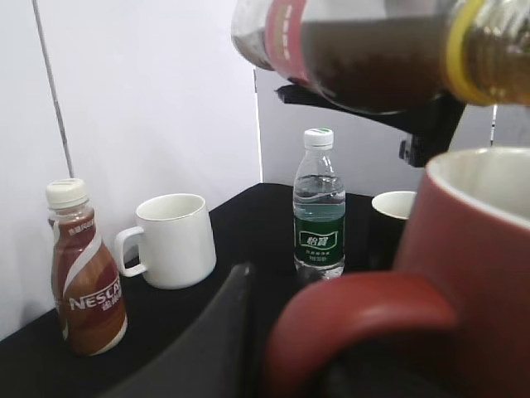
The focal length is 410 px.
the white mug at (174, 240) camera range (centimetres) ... 46
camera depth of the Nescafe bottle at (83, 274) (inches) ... 14
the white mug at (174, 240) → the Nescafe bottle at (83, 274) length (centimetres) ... 12
